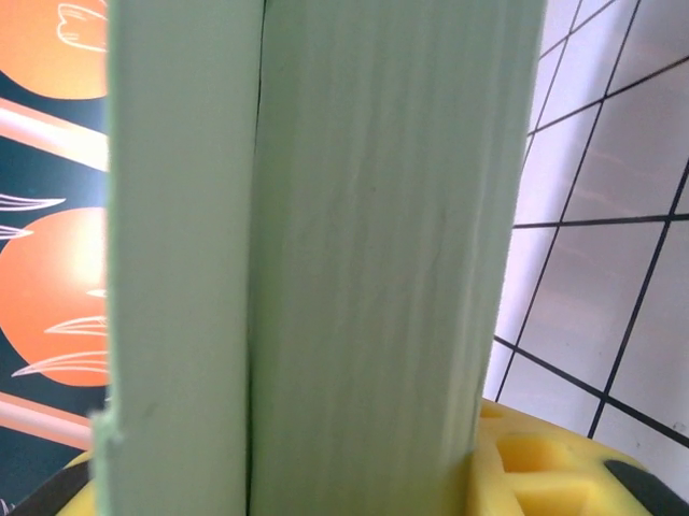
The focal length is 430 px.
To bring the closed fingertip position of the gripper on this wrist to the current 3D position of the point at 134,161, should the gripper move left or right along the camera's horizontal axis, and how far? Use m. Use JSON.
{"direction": "left", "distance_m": 0.023}

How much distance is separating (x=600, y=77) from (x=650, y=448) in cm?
27.7

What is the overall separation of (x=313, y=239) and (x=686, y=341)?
208mm

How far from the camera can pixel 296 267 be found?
56 mm

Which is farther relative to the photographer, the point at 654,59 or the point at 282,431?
the point at 654,59

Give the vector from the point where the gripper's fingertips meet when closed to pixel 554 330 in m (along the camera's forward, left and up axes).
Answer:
(0.188, -0.140, -0.013)

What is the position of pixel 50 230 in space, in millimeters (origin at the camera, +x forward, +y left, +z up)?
(528, 366, 37)

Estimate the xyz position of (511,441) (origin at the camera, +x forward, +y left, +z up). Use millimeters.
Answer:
(70, -28, -30)

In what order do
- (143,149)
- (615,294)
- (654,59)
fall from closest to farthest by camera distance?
1. (143,149)
2. (615,294)
3. (654,59)

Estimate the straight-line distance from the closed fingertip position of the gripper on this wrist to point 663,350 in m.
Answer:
0.18

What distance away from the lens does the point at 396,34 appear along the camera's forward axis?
0.177 feet

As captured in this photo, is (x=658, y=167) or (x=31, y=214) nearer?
(x=658, y=167)

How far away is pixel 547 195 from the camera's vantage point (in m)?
0.35

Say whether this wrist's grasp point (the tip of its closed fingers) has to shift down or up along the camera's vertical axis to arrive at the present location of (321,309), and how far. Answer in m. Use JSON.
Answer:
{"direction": "up", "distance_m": 0.028}

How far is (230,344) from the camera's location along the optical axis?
57 millimetres

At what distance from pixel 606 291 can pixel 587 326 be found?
0.077 feet

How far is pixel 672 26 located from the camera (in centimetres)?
26.9

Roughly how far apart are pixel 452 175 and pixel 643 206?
0.24m

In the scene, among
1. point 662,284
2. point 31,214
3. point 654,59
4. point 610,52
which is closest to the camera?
point 662,284

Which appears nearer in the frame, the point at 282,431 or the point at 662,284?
the point at 282,431

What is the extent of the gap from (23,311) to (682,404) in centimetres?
64.9

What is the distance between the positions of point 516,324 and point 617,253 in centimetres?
10.4

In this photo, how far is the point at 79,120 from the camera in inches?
20.57

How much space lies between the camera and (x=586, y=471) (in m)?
0.06

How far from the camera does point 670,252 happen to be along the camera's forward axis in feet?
0.69

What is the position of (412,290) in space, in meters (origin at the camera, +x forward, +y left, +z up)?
(0.058, -0.010, -0.004)

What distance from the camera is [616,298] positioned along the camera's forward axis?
237 mm
